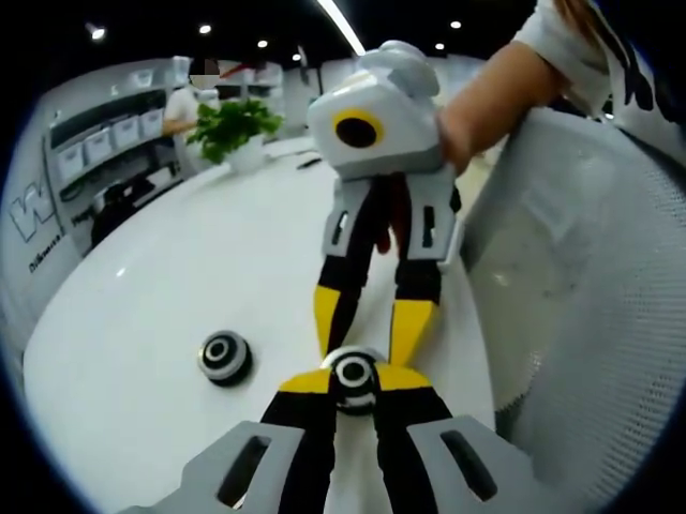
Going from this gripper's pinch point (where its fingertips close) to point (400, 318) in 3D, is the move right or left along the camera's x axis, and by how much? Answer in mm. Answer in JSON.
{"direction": "right", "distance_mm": 24}

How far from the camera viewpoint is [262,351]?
0.511 ft

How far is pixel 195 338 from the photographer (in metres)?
0.17

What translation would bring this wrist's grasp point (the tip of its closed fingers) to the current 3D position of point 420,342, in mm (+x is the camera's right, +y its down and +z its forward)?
(36, -15, 3)

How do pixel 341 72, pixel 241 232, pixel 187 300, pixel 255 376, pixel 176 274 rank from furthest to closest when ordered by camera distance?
pixel 341 72 > pixel 241 232 > pixel 176 274 > pixel 187 300 > pixel 255 376

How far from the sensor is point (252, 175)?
2.169 feet

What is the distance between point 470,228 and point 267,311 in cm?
24.2

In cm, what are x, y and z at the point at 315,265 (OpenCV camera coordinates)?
(-3.6, 0.1, 23.6)

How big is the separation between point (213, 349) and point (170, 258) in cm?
25.7

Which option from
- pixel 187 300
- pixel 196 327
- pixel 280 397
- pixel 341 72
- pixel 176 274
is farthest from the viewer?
pixel 341 72

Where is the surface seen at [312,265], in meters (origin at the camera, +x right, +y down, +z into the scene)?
(-0.040, 0.001, 0.237)

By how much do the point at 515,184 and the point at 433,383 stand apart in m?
0.21

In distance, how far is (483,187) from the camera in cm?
22.9

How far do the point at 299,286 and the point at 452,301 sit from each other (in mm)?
140

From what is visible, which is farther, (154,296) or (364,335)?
(154,296)

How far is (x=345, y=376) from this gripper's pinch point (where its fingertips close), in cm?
1.0

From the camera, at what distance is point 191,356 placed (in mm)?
150

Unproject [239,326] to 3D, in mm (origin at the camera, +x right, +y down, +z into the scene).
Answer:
(-97, 54, 177)

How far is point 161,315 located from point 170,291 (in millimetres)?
41

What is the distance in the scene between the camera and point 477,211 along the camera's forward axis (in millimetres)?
237

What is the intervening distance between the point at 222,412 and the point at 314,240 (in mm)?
214

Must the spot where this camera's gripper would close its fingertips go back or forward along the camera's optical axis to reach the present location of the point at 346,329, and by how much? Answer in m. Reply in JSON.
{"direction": "forward", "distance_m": 0.039}

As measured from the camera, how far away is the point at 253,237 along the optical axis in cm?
30.3

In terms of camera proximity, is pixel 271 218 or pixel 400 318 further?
pixel 271 218

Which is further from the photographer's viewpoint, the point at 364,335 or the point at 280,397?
the point at 364,335

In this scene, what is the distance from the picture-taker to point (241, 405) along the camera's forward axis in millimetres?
120

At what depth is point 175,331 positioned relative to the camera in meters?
0.17
